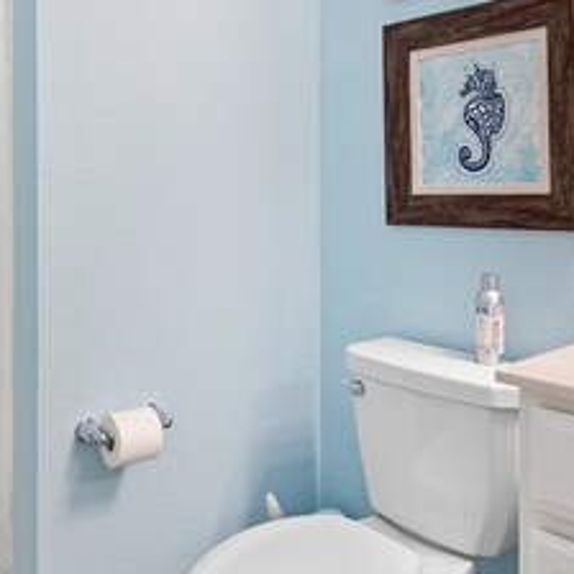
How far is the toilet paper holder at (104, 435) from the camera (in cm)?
151.5
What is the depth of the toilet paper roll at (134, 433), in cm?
150.3
